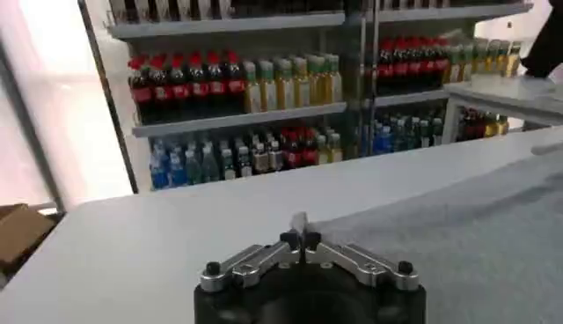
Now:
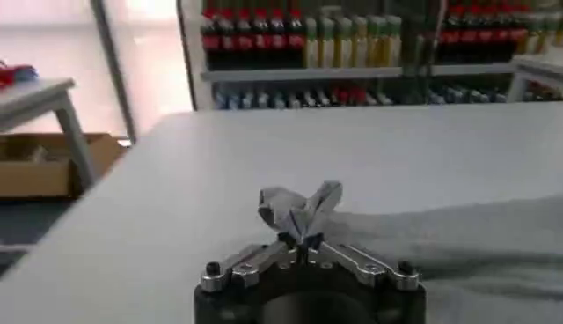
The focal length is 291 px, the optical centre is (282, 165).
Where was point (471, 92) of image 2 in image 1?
[412, 119]
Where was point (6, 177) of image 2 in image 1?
out of view
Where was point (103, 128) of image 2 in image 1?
[18, 197]
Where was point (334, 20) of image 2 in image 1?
[273, 62]
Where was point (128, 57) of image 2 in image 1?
[46, 114]
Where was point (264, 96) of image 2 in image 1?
[208, 145]
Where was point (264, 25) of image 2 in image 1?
[199, 73]
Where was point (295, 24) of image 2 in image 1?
[233, 68]
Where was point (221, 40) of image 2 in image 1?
[153, 92]
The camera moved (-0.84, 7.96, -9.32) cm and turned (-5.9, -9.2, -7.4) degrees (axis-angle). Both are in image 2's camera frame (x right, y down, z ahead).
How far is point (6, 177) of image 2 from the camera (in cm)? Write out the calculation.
Same point in image 1: out of view, so can't triangulate
Depth ~ 159.3 cm
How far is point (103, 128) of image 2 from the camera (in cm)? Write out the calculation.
Same point in image 1: (18, 197)
Lens distortion: small
Without the rotation = (18, 197) rotated by (5.9, 9.2, 7.4) degrees = (93, 138)
Disparity in x = 93 - 103 = -10 px
Pixels from centre = 93 - 282 = -189 px
Depth = (focal length * move right - pixels from centre * move ahead) / disparity = (291 * (-0.84) - (-189) * (-9.32)) / (-10) = (-244.44 - 1761.48) / (-10) = -2005.92 / (-10) = 200.6 cm
